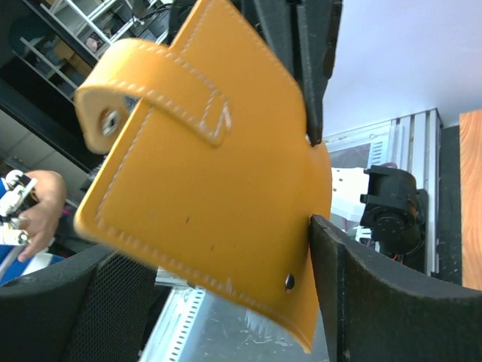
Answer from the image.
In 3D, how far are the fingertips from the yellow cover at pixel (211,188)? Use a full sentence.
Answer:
From the fingertips, the distance to the yellow cover comes to 4.9 centimeters.
